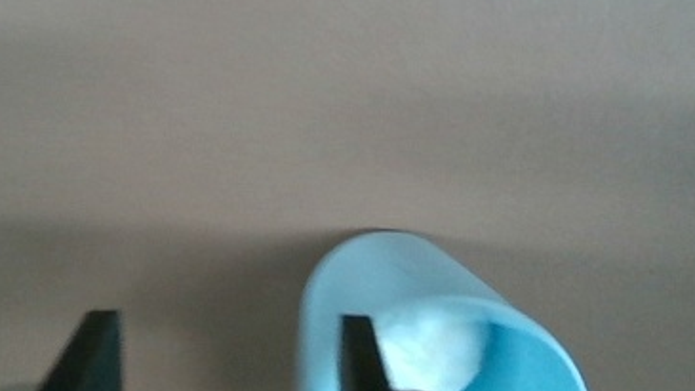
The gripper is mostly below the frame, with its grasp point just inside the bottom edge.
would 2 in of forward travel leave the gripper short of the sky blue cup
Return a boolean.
true
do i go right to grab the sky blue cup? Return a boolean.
true
